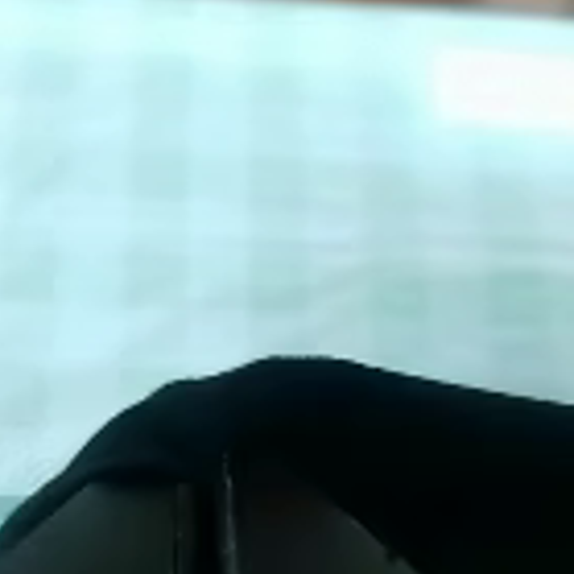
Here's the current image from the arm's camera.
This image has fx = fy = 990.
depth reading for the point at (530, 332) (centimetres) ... 64.4
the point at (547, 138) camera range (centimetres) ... 70.1
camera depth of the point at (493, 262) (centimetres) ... 66.1
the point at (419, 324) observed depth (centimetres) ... 63.4
